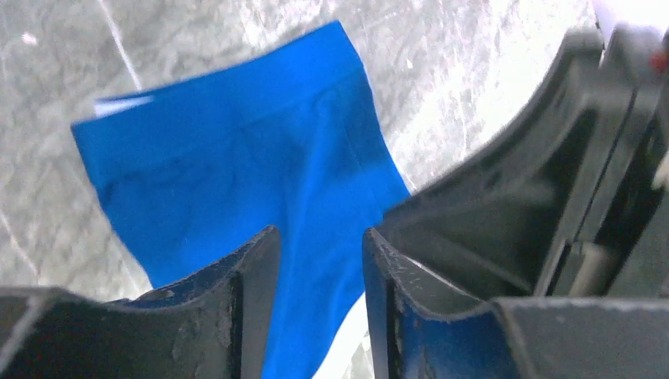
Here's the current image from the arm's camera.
**Gripper aimed at the blue cloth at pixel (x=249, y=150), within 1 in?**
No

**Moving forward 1.2 in along where it's aimed, does the hand stay short of the waistband?**
Yes

**left or right for the waistband**
Left

